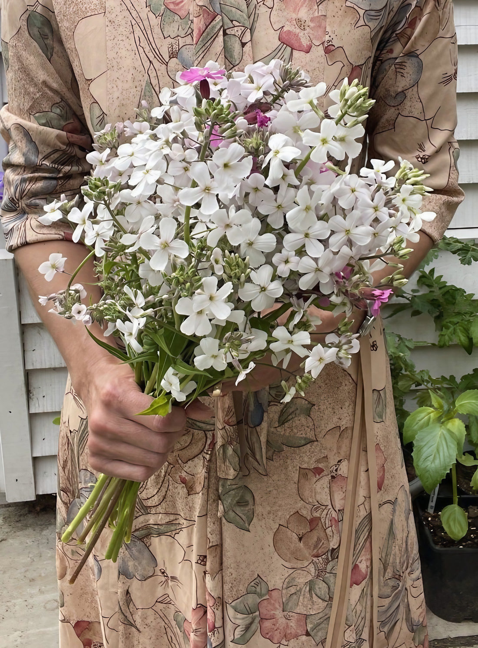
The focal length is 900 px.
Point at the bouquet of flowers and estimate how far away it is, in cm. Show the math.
Position in the image: (230, 239)
Opposite edges: (66, 538), (346, 84)
Apparent size = sqrt((346 - 66)**2 + (538 - 84)**2) = 533 px
True size ~ 43.0 cm
Depth = focal length * true size / apparent size = 900 * 43.0 / 533 = 72.6 cm
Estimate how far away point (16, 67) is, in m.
0.96
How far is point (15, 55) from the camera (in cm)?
95.3
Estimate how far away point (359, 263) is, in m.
0.73
